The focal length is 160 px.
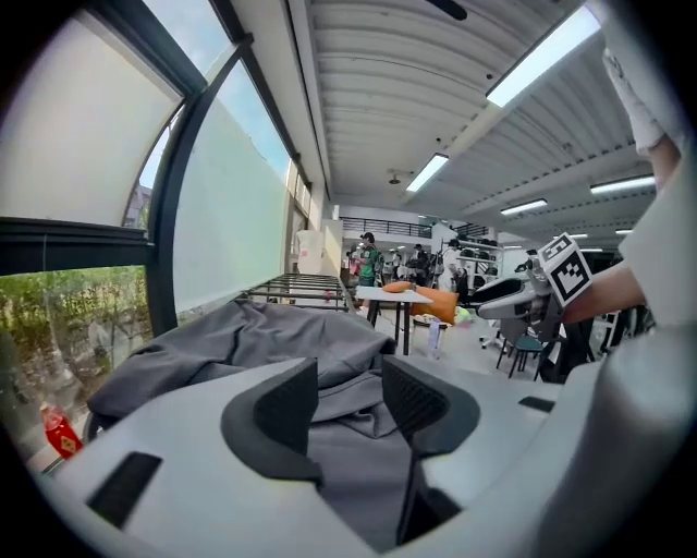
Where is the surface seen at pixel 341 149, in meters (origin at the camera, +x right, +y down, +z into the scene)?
(-0.122, -2.095, 2.283)

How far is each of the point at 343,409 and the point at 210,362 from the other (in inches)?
9.49

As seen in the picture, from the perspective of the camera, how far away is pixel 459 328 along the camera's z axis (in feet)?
8.502

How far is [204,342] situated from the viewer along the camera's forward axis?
25.4cm

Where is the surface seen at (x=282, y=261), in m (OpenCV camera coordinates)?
(-0.870, -0.228, 2.069)

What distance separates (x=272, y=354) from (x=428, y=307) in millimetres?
1861

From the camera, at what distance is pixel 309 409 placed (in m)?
0.083

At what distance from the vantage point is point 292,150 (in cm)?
182.9

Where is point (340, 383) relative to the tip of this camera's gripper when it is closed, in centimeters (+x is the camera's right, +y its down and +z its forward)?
(-2.0, 9.8, 10.4)

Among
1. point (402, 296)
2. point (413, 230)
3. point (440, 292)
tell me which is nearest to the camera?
point (402, 296)

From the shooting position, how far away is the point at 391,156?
7.657 feet

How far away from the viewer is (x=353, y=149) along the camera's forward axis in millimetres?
2265

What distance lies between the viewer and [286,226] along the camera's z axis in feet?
6.691

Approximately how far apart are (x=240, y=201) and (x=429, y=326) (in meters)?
2.169

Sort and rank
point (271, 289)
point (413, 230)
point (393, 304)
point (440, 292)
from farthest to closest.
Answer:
point (413, 230) → point (393, 304) → point (440, 292) → point (271, 289)

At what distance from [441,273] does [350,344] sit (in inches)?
120.24

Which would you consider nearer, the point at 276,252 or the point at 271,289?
the point at 271,289

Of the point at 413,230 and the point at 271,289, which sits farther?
the point at 413,230

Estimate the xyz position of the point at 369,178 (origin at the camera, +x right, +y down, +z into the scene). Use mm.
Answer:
(443, -2140, 3185)

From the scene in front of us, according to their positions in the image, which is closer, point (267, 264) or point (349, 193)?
point (267, 264)

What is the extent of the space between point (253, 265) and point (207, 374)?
4.587ft

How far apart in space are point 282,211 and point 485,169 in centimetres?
340.1

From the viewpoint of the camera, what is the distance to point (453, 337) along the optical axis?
7.387 feet

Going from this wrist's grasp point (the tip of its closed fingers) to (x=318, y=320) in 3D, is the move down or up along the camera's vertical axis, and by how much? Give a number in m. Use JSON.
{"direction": "down", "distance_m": 0.041}

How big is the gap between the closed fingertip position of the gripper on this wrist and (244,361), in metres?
0.277

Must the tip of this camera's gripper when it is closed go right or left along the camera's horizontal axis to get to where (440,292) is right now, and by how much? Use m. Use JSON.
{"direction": "right", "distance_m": 1.082}

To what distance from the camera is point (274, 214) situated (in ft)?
5.713
